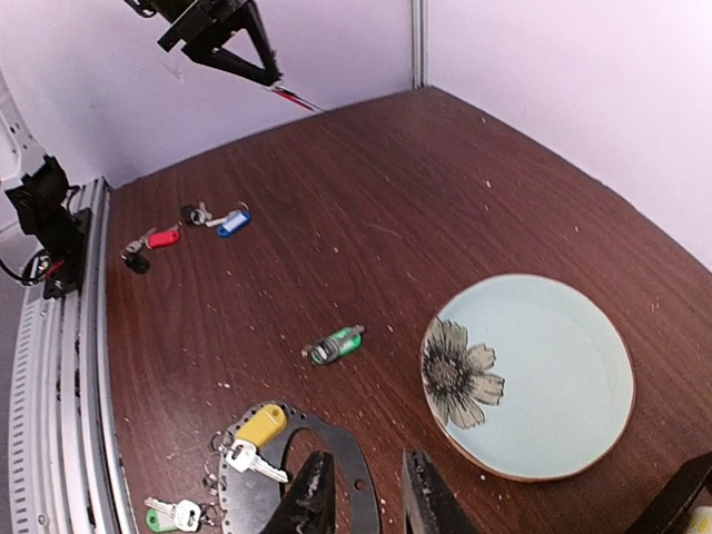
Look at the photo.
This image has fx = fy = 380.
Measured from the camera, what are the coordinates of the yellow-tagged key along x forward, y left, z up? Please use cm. (28.3, 7.8, -13.1)
